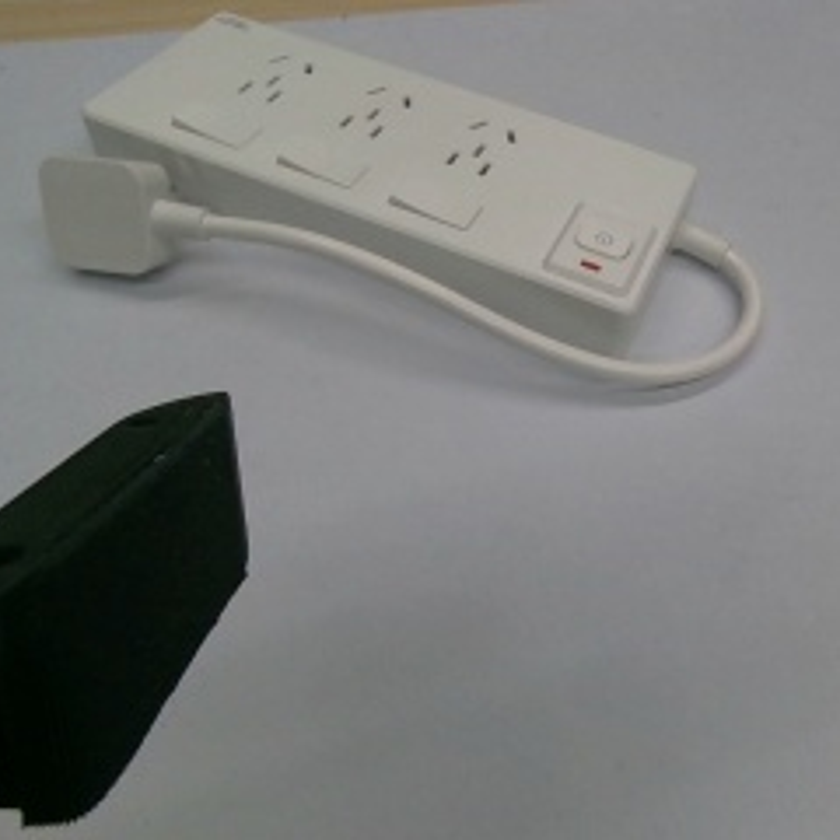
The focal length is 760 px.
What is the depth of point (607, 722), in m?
0.189
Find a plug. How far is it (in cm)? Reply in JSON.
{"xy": [103, 194], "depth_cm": 24.0}
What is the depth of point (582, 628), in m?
0.203
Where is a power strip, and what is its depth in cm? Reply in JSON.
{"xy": [302, 134], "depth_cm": 27.5}
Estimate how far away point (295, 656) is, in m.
0.191
